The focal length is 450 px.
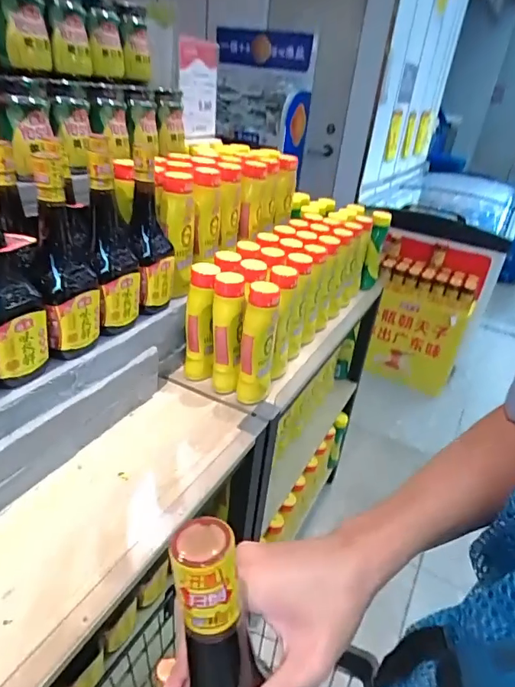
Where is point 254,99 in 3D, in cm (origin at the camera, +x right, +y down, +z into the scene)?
(-1.9, -137.0, 253.9)

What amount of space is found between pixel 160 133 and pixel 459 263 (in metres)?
1.780

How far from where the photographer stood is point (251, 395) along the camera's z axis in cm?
82.7

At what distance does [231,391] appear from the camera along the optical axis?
2.815 ft

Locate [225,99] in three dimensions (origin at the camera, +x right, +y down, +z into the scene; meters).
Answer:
(-0.182, -1.403, 2.600)

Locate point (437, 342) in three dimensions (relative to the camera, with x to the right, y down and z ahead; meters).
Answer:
(0.912, -0.006, 2.294)

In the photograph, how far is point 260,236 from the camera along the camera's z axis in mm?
997

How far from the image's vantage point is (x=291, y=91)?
8.058 feet

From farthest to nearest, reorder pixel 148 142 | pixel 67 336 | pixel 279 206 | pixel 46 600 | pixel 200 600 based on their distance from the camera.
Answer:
pixel 279 206
pixel 148 142
pixel 67 336
pixel 46 600
pixel 200 600

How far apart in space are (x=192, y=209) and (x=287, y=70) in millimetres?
2102

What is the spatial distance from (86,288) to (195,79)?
0.728 meters

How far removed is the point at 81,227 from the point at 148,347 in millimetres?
223

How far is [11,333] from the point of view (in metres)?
0.541

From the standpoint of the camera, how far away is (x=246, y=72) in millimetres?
2535

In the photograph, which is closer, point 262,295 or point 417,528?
point 417,528

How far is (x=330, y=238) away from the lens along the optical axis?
1.042 metres

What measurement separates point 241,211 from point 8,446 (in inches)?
26.55

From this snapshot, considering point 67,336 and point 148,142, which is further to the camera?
point 148,142

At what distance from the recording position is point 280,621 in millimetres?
277

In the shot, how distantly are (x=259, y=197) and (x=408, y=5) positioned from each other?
204.3 cm

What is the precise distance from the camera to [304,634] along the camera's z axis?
0.276 meters

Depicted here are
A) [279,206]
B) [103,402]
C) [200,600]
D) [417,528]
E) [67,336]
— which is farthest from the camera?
[279,206]
